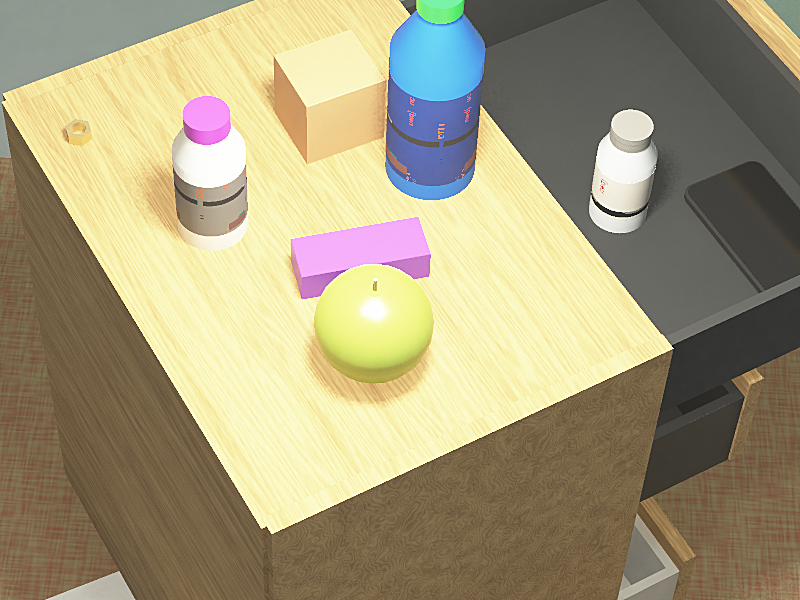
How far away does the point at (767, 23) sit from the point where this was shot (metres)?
1.59 m
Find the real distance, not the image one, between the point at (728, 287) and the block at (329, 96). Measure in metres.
0.34 m
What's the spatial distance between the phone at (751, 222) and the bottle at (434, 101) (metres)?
0.33 m
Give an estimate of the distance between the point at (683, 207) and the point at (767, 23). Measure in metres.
0.15 m
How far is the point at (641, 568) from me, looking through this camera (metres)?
1.77 m
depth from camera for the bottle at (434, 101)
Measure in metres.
1.38 m
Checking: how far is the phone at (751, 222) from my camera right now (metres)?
1.59 m
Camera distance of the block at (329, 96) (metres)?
1.43 m
